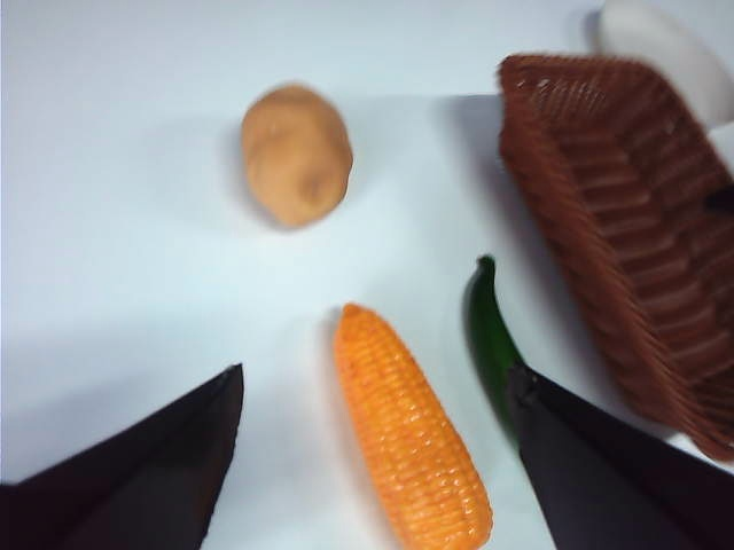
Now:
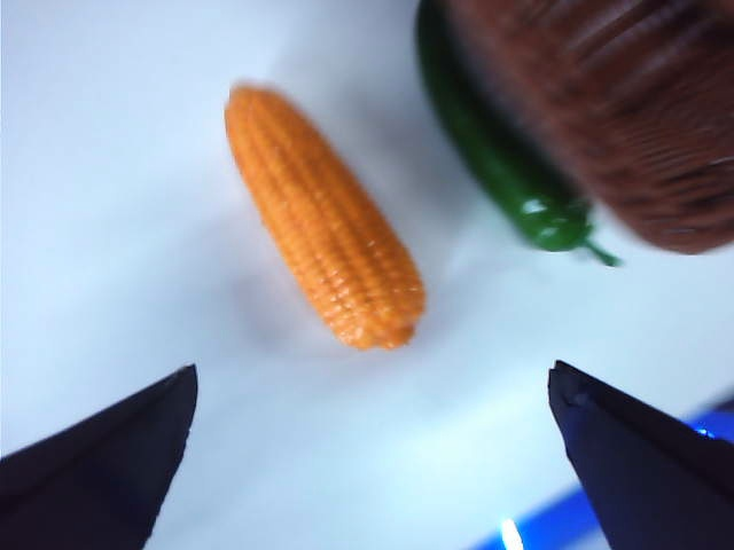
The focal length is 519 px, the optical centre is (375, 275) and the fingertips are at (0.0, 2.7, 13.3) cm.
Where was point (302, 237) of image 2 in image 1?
[411, 448]
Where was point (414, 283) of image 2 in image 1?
[490, 509]
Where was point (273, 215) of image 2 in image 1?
[383, 423]
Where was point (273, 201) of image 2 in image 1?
[385, 411]
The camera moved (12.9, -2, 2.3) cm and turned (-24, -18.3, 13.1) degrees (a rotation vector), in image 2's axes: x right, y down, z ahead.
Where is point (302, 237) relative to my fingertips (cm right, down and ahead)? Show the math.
Same point in image 1: (411, 448)
Lens distortion: small
Without the rotation = (411, 448) rotated by (24, 18.3, -13.1) degrees = (598, 196)
Shift in x = 598 − 302 = 296 px
Pixels from centre = 598 − 375 = 223 px
Depth = (focal length × move right − pixels from centre × move ahead) / shift = (519 × 12.9 − 223 × 2.3) / 296 = (6695.1 − 512.9) / 296 = 6182.2 / 296 = 20.9 cm
Right of the camera = (x − centre x) × depth / focal length = (302 − 375) × 20.9 / 519 = -2.9 cm
Down from the camera = (y − centre y) × depth / focal length = (237 − 275) × 20.9 / 519 = -1.5 cm
Offset = (right, down, depth) − fingertips = (-2.9, -1.5, 20.9) − (0.0, 2.7, 13.3) = (-2.9, -4.2, 7.6) cm
Would closing now pinch that exact spot? no
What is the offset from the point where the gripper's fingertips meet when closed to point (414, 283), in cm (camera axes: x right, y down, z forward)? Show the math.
Same point in image 1: (490, 509)
Lens distortion: small
Without the rotation = (490, 509) rotated by (24, 18.3, -13.1) degrees = (696, 240)
Shift in x = 696 − 414 = 282 px
Pixels from centre = 696 − 375 = 321 px
Depth = (focal length × move right − pixels from centre × move ahead) / shift = (519 × 12.9 − 321 × 2.3) / 282 = (6695.1 − 738.3) / 282 = 5956.8 / 282 = 21.1 cm
Right of the camera = (x − centre x) × depth / focal length = (414 − 375) × 21.1 / 519 = 1.6 cm
Down from the camera = (y − centre y) × depth / focal length = (283 − 275) × 21.1 / 519 = 0.3 cm
Offset = (right, down, depth) − fingertips = (1.6, 0.3, 21.1) − (0.0, 2.7, 13.3) = (1.6, -2.4, 7.8) cm
Would closing now pinch that exact spot? no
